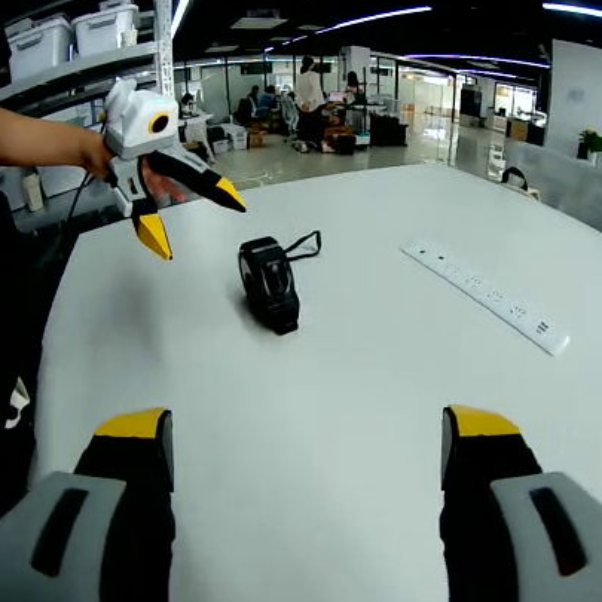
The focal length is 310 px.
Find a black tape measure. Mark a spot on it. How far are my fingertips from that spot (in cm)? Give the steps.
Where the fingertips would meet: pixel (318, 406), depth ≈ 12.5 cm
Black tape measure: pixel (263, 259), depth ≈ 32.7 cm
Forward = object depth - fingertip depth = 32.7 - 12.5 = 20.2 cm
Right of the fingertips ≈ -5.2 cm
Down from the fingertips ≈ -6.5 cm
Distance = √(forward² + right² + down²) = √(20.2² + (-5.2)² + (-6.5)²) = 21.8 cm
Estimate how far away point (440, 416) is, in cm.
23.8
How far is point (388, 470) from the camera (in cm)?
20.0
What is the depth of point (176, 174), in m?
0.34
